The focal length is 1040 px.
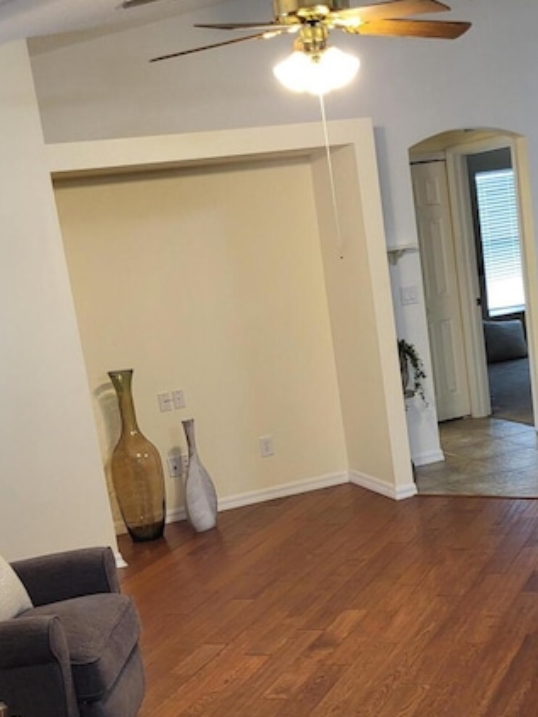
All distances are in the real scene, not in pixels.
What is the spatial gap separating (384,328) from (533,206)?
178cm

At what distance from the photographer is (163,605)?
16.4 ft

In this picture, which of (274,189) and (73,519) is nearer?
(73,519)

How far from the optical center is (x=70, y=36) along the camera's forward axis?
577 centimetres

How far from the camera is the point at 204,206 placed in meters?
6.48

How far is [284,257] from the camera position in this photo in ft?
21.9

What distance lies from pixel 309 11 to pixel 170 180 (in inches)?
97.3

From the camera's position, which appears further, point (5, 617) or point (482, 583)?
point (482, 583)

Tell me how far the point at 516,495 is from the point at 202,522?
6.11 feet

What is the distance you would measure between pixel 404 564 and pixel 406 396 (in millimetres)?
1979

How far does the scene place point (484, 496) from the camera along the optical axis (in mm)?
6030

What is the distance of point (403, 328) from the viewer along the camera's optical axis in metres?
6.82

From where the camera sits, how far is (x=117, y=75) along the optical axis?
5912 millimetres

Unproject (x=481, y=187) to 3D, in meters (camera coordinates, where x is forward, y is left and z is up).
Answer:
(10.16, -2.07, 1.65)

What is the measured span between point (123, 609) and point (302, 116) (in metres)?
3.64

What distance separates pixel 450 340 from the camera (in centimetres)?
835

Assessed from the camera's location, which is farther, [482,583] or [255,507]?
[255,507]

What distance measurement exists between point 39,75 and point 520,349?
6.17 m

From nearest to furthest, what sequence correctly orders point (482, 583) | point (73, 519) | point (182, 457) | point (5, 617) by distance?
point (5, 617)
point (482, 583)
point (73, 519)
point (182, 457)

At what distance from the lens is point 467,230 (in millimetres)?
8275

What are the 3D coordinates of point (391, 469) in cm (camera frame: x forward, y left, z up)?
(630, -75, -68)

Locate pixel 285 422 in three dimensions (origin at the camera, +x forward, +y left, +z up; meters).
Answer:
(6.78, -0.11, -0.42)

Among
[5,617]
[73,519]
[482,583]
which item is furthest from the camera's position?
[73,519]
